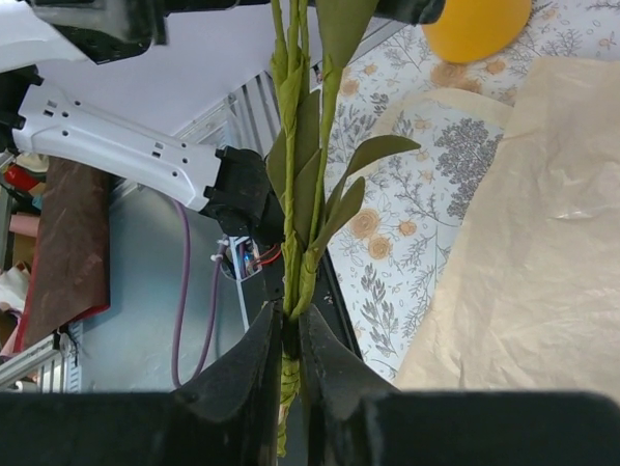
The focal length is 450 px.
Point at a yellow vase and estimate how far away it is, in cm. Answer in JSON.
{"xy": [480, 25], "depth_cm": 49.4}
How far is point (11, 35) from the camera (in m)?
0.292
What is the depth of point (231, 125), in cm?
75.7
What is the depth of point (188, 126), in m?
0.829
